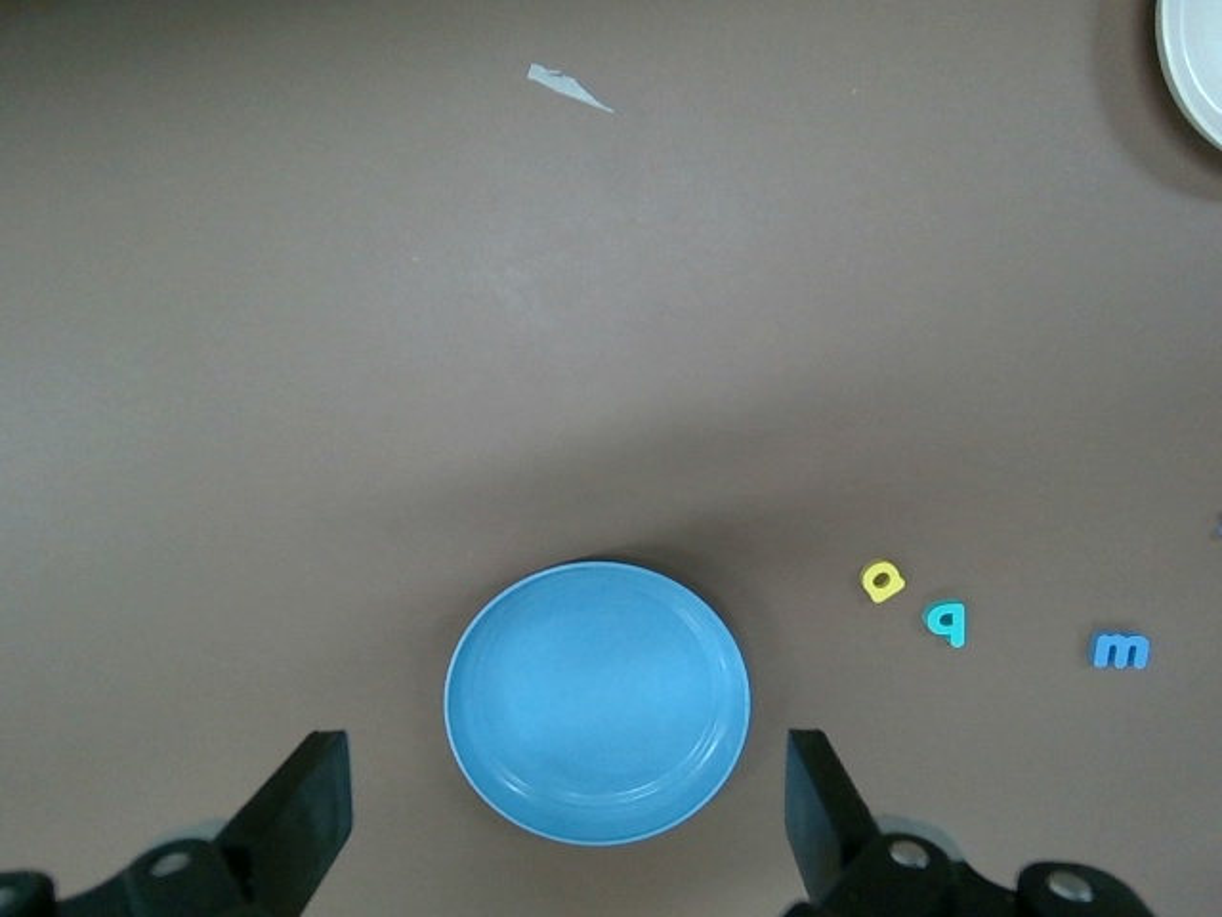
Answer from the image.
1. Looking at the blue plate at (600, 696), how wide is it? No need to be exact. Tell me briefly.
The blue plate at (600, 696) is approximately 20 centimeters in width.
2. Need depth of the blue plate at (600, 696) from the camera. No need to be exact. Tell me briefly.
The estimated depth of the blue plate at (600, 696) from the camera is 50 centimeters.
